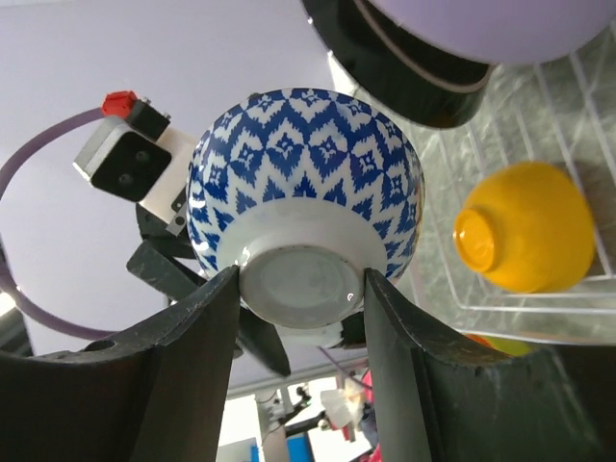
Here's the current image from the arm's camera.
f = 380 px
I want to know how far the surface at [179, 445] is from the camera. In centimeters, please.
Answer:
7.8 centimeters
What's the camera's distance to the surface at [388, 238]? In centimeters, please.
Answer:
15.3 centimeters
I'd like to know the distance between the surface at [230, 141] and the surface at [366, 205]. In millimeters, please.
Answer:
57 millimeters
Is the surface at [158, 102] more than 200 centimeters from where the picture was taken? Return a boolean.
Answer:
false
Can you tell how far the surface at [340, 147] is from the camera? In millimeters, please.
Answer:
139 millimeters
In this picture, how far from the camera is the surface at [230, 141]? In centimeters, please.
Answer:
14.4 centimeters
